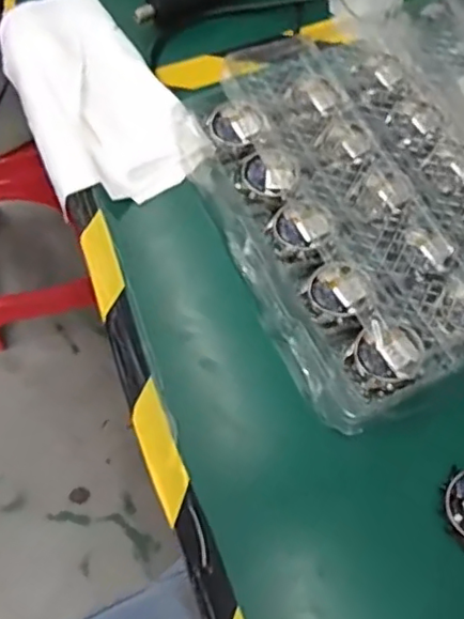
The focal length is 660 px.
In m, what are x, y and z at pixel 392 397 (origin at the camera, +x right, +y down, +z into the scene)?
(0.106, 0.057, 0.426)

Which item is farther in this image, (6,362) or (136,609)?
(6,362)

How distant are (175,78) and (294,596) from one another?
68.2 cm

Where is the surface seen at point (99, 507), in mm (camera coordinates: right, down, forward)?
(-228, 345, 1184)

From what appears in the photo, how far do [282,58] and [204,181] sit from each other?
12.6 cm

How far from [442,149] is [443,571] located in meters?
0.564

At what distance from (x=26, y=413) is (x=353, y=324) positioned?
960mm

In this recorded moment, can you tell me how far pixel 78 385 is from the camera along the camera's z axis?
4.194ft

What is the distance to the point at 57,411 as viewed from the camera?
49.77 inches

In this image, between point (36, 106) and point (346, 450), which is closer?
point (36, 106)

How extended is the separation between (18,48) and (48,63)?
5.4 cm

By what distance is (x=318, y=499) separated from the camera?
0.919m

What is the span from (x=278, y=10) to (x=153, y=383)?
0.415m

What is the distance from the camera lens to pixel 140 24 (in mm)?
635

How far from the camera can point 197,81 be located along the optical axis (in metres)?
0.608

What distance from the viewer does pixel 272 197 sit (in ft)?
1.670

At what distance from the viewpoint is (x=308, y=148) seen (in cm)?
51.5

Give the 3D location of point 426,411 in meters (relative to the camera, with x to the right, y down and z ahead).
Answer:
(0.262, 0.137, 0.871)

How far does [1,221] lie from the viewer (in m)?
1.496

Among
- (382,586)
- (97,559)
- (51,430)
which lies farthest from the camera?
(51,430)

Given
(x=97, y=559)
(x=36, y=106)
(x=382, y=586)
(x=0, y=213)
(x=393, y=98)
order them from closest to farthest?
1. (x=393, y=98)
2. (x=36, y=106)
3. (x=382, y=586)
4. (x=97, y=559)
5. (x=0, y=213)

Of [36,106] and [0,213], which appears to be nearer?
[36,106]

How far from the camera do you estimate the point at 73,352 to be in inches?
51.14
